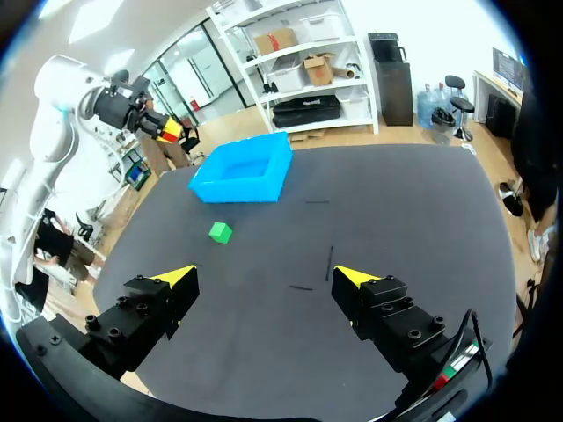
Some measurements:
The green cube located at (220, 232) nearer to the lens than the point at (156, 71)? Yep.
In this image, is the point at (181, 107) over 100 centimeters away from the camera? Yep.
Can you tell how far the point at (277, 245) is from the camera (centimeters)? 31.7 centimeters.
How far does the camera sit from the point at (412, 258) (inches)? 8.1 inches.
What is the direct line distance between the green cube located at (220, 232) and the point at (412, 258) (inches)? 13.3 inches.
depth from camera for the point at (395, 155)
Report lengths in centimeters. 34.1 centimeters.
